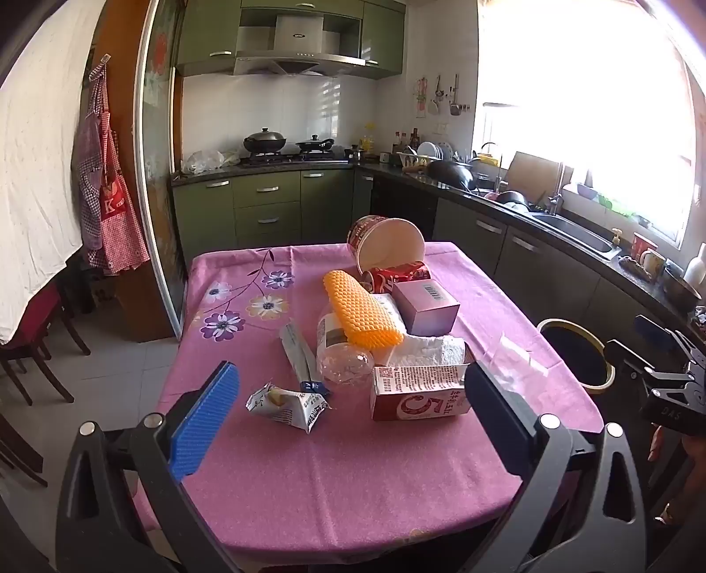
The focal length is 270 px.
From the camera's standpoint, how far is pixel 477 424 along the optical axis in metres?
0.254

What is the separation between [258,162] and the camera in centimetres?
167.6

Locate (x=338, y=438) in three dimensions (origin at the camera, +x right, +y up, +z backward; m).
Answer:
(-0.013, -0.150, -0.243)

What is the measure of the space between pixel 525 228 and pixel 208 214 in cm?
169.8

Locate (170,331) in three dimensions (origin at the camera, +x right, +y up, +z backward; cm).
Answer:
(-96.3, -22.9, -121.2)

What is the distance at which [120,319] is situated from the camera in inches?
51.22

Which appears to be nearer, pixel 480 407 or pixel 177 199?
pixel 480 407

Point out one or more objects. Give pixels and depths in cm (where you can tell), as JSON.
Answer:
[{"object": "crumpled wrapper", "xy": [286, 403], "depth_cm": 23.8}, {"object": "clear bottle", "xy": [339, 351]}, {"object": "red milk carton", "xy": [417, 393], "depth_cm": 23.9}, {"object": "purple box", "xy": [426, 306], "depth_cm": 35.7}, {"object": "red can", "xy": [397, 273], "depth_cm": 42.4}, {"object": "paper bowl", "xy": [388, 244], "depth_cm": 47.0}]

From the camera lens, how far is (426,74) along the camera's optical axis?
60.26 inches

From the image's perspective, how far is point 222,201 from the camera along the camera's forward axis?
1.519 metres

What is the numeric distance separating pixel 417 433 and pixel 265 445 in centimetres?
15.5

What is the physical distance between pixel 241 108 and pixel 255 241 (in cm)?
109.5

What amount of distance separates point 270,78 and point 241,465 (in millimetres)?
2345

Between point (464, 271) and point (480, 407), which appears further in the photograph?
point (464, 271)

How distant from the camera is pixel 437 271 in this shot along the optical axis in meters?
0.561

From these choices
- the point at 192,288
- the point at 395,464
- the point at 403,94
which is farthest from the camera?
the point at 403,94

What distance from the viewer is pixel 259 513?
16.4 cm

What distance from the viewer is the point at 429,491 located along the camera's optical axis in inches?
7.53
